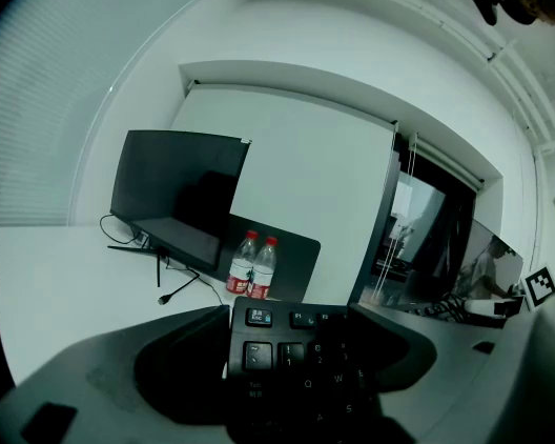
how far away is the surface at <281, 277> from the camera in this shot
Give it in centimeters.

49.5

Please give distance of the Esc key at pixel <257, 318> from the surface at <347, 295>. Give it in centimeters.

72.1

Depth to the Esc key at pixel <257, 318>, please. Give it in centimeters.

9.2

